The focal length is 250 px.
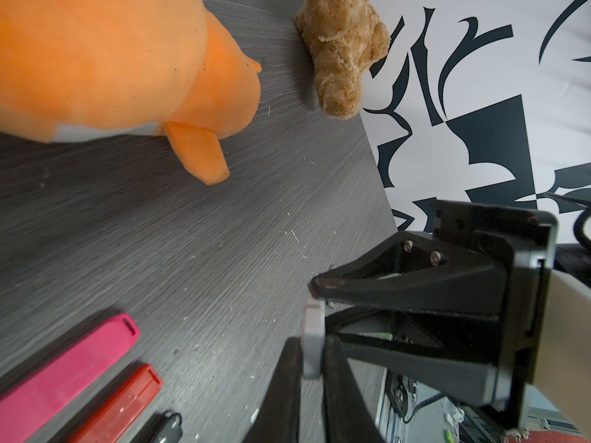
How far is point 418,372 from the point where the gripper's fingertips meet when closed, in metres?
0.051

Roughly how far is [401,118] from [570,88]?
0.293 m

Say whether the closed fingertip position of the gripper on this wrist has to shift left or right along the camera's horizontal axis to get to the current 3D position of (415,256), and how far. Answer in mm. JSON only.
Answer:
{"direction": "right", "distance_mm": 62}

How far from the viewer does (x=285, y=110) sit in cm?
31.0

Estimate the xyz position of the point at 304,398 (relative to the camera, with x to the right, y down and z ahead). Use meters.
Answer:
(0.010, 0.163, 0.248)

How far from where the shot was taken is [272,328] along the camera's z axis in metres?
0.231

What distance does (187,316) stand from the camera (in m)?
0.171

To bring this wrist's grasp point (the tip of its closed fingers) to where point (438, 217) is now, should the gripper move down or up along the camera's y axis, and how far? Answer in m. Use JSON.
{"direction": "up", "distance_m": 0.050}

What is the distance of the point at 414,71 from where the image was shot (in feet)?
1.700

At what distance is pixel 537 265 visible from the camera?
4.01 inches

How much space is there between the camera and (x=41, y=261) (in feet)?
0.402

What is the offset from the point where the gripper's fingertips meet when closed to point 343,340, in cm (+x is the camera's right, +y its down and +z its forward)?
(1.6, 0.2, 1.4)

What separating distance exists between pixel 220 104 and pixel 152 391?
0.158 m

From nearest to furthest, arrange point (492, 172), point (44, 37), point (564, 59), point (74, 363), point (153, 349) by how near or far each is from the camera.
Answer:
point (44, 37) → point (74, 363) → point (153, 349) → point (564, 59) → point (492, 172)

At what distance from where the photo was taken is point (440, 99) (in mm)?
519

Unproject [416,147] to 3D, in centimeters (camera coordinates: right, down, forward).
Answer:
(29.6, -16.9, 58.6)

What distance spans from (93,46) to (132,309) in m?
0.123

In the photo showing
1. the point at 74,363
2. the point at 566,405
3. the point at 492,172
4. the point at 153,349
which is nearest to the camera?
the point at 566,405

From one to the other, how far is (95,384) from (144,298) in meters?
0.041

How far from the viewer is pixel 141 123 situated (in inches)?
4.44

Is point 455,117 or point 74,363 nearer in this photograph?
point 74,363

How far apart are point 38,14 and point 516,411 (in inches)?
8.82

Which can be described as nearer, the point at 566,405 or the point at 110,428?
the point at 566,405

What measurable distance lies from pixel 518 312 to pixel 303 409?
213mm

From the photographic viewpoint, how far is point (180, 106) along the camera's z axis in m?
0.132

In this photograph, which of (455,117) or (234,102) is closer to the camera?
(234,102)

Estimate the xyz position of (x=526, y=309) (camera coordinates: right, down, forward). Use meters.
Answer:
(0.100, 0.036, 0.103)
